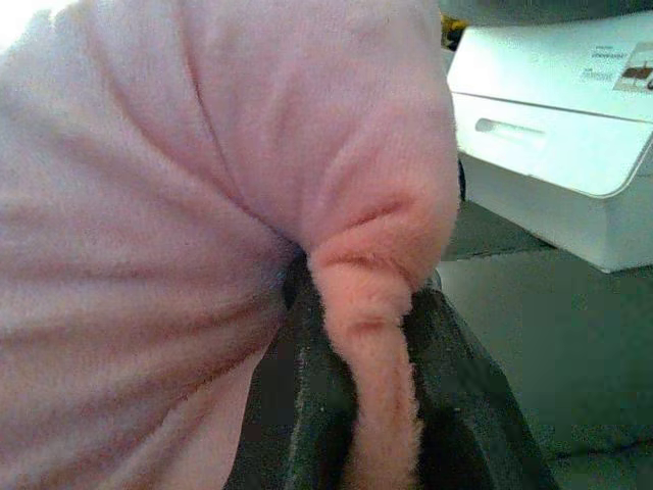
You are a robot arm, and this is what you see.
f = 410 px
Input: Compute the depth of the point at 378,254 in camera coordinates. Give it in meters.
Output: 0.06
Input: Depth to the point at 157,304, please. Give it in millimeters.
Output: 86
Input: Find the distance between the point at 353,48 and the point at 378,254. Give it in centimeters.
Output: 4
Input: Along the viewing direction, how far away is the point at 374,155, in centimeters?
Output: 7
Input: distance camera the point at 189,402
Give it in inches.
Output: 4
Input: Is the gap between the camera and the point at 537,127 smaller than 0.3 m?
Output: Nope.
